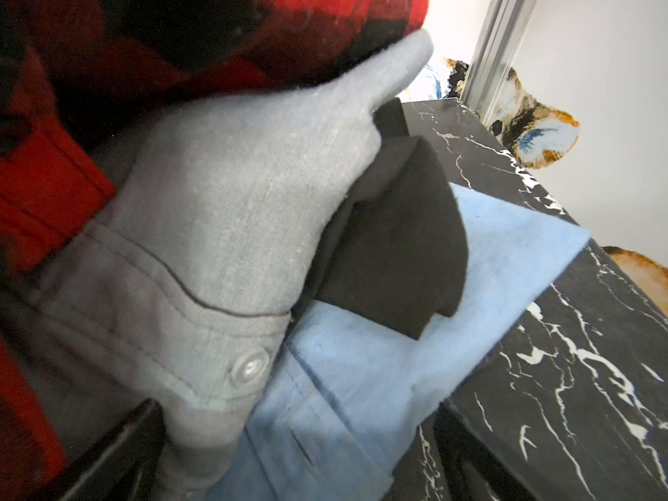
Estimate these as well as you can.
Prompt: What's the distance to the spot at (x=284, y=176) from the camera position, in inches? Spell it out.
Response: three inches

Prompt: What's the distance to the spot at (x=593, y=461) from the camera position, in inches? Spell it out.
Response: six inches

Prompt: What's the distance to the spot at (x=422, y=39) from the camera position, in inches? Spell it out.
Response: four inches

